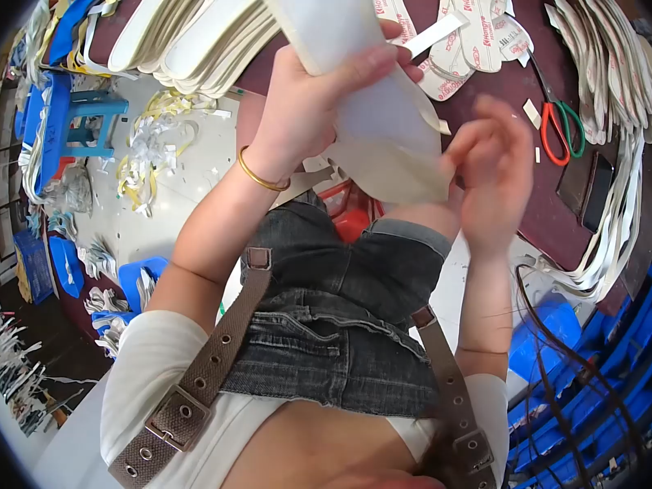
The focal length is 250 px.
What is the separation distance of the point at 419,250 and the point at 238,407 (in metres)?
0.384

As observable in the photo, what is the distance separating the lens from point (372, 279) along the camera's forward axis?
1.240ft

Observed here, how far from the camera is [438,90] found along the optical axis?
25.7 cm

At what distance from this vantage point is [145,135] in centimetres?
93.8

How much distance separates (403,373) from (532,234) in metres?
0.361

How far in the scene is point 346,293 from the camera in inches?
13.75

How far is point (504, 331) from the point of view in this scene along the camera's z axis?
246mm

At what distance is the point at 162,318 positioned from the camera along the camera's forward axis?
17.4cm

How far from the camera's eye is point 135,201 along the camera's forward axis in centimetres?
111.3

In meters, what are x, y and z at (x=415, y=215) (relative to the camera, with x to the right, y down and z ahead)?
(0.158, -0.051, 0.420)

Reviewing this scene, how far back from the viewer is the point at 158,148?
3.328 feet

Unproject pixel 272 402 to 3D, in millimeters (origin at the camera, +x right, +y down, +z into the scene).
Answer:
(-40, 118, 157)

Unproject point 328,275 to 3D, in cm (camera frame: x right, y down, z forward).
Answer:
(0.3, 4.5, 36.0)

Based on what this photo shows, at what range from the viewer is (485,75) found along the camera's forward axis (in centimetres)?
23.7

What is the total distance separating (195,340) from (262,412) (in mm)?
79
